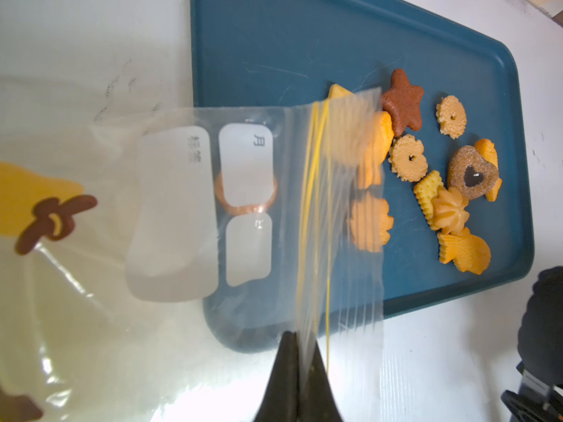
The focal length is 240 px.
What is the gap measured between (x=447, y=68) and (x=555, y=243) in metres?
0.28

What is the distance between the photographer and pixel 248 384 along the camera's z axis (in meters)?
0.16

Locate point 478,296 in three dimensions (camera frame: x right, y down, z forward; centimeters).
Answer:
(21.6, 8.8, 24.3)

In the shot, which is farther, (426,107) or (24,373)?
(426,107)

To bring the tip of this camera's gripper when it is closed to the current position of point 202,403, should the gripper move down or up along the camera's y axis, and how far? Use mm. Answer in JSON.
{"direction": "down", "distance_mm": 63}

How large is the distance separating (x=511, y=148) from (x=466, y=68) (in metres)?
0.11

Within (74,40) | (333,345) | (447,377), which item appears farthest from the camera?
(447,377)

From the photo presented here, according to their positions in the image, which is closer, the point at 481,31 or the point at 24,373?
the point at 24,373

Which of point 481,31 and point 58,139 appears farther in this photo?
point 481,31

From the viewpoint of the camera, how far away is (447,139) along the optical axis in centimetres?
23.3

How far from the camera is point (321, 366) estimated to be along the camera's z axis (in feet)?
0.24

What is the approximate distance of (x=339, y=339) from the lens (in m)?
0.18

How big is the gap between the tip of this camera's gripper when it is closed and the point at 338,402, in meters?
0.13

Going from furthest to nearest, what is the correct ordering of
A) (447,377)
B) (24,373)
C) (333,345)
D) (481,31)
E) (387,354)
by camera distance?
1. (481,31)
2. (447,377)
3. (387,354)
4. (333,345)
5. (24,373)

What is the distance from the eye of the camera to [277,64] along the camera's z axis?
0.18 meters

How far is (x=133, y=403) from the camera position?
13.9 centimetres

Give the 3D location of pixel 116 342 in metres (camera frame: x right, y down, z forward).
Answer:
(-0.089, 0.067, 0.136)

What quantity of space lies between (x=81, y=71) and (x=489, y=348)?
0.42 m

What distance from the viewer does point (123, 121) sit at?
0.15 meters

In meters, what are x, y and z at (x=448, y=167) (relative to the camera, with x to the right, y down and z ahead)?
(0.173, -0.043, 0.231)

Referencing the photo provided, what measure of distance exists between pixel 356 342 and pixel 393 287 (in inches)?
2.17

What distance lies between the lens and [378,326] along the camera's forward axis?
0.642ft

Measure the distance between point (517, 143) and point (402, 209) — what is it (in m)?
0.21

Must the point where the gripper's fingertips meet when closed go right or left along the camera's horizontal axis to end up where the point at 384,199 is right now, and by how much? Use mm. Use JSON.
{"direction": "right", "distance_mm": 84}

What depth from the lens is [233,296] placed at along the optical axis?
0.513ft

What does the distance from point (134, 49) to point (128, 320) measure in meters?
0.15

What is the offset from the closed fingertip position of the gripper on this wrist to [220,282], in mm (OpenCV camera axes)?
(-46, -7, 58)
